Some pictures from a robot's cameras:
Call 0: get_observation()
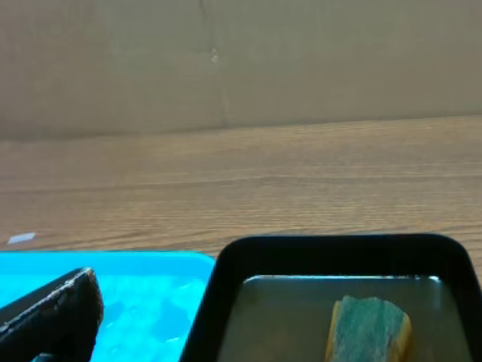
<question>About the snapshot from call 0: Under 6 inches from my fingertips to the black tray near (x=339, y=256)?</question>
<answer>no</answer>
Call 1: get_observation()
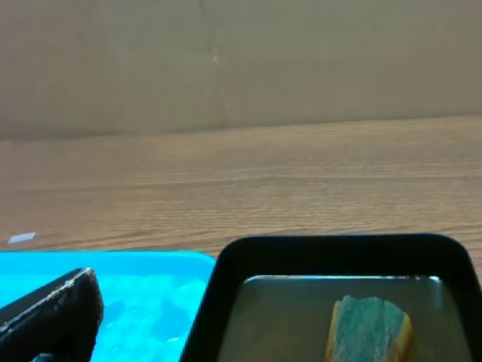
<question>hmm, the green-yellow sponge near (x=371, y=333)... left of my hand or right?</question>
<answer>right</answer>
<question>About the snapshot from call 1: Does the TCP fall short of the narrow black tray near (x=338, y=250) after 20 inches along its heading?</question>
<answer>no</answer>
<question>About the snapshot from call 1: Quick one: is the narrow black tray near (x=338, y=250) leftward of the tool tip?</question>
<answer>no</answer>
